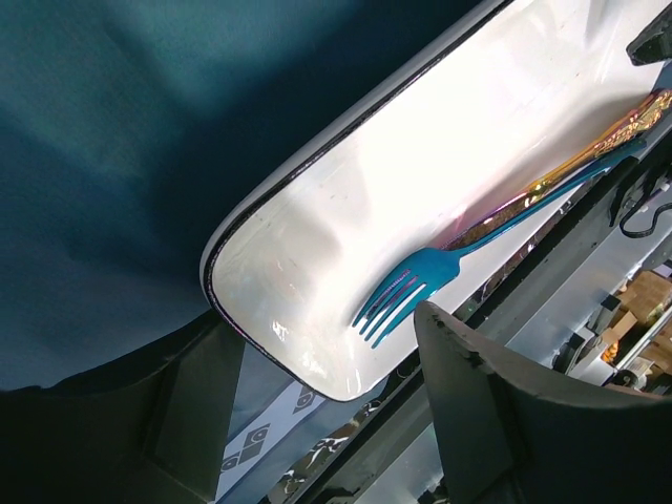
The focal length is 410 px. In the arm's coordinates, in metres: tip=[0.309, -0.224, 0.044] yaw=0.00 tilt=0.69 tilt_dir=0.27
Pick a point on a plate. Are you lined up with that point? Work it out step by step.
Plate: at (433, 152)
Spot straight below the gripper: (301, 280)
Error right in the picture ≈ 0.068 m
Error up in the picture ≈ 0.035 m
Picture right, in the arm's axes = (cos(yaw), sin(yaw)) = (cos(0.00), sin(0.00)) = (1.000, 0.000)
Picture up, in the arm's axes = (-sin(yaw), cos(yaw)) = (0.000, 1.000)
Move = error right · picture right + error up · picture up = 0.068 · (1.000, 0.000) + 0.035 · (0.000, 1.000) = (0.068, 0.035) m
Goal = tip + move = (0.309, -0.224) + (0.068, 0.035) = (0.377, -0.189) m
Distance to move = √(0.068² + 0.035²) = 0.076 m
Lined up (within 0.02 m)? 0.076 ≥ 0.02, so no
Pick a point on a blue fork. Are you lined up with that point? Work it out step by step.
Blue fork: at (427, 268)
Spot straight below the gripper: (301, 280)
Error right in the picture ≈ 0.064 m
Error up in the picture ≈ -0.020 m (measured parallel to the ground, though from here the point appears above the landing spot)
Picture right, in the arm's axes = (cos(yaw), sin(yaw)) = (cos(0.00), sin(0.00)) = (1.000, 0.000)
Picture up, in the arm's axes = (-sin(yaw), cos(yaw)) = (0.000, 1.000)
Move = error right · picture right + error up · picture up = 0.064 · (1.000, 0.000) + (-0.020) · (0.000, 1.000) = (0.064, -0.020) m
Goal = tip + move = (0.309, -0.224) + (0.064, -0.020) = (0.373, -0.244) m
Distance to move = √(0.064² + (-0.020)²) = 0.067 m
Lined up (within 0.02 m)? 0.067 ≥ 0.02, so no
